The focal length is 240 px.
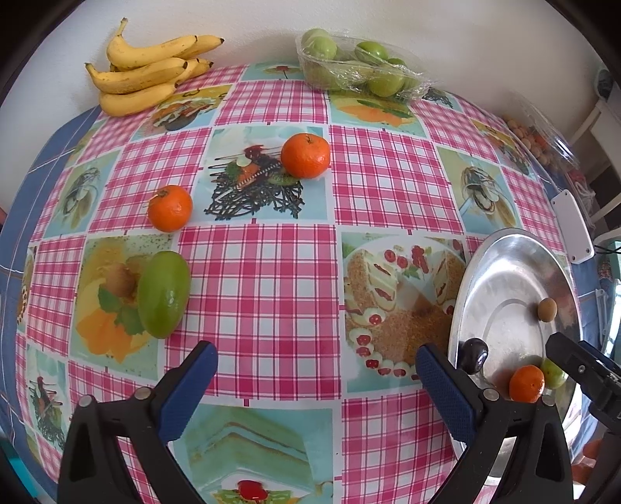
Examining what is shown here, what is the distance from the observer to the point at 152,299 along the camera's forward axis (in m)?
0.120

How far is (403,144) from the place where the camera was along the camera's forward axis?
21.9 cm

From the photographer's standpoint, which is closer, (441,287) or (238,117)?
(441,287)

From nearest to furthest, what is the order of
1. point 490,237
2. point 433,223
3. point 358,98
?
point 490,237, point 433,223, point 358,98

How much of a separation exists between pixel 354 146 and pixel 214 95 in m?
0.209

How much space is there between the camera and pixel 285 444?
0.127m

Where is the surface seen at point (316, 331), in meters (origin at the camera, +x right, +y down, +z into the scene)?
(0.001, 0.038, 0.154)

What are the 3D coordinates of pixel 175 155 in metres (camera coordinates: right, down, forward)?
(-0.142, -0.120, 0.192)

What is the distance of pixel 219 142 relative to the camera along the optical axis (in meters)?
0.199

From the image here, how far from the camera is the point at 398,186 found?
0.199 metres

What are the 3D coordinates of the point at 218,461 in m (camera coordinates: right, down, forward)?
(-0.066, 0.130, 0.116)

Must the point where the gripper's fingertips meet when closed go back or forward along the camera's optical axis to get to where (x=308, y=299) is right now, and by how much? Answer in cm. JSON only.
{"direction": "forward", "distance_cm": 3.0}

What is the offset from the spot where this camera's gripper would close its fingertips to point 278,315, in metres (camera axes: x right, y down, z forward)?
(-0.024, -0.007, 0.025)

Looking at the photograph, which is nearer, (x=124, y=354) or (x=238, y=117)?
(x=124, y=354)

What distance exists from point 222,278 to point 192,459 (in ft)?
0.451

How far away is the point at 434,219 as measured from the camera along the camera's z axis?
0.191 meters

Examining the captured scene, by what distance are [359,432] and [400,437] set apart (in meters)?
0.032

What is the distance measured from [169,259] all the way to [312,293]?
98 millimetres

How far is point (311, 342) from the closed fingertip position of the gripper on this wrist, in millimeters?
23

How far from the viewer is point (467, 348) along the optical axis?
14.1 cm

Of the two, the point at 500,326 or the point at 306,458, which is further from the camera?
the point at 500,326

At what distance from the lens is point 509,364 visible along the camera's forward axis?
15.4 centimetres

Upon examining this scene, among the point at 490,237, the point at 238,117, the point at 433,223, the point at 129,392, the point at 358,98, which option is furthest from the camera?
the point at 358,98

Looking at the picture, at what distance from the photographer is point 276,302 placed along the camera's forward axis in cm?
15.8

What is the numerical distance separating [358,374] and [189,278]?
5.09 inches

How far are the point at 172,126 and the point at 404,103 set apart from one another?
12.05 inches

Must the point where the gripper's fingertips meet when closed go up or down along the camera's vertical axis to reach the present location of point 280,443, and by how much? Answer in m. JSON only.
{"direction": "down", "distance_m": 0.077}
